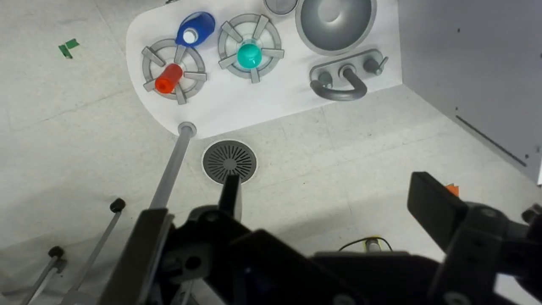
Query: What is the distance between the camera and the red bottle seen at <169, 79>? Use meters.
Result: I'd say 0.572 meters.
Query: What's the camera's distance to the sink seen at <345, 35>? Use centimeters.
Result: 66.4 centimeters, roughly.
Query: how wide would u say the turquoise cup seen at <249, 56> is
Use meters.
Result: Best guess: 0.047 meters.
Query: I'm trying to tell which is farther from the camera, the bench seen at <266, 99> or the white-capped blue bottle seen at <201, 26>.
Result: The farther one is the bench.
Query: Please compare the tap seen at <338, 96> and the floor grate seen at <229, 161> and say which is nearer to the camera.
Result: The tap is closest.
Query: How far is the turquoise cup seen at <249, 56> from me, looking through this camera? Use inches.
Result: Estimated at 22.5 inches.
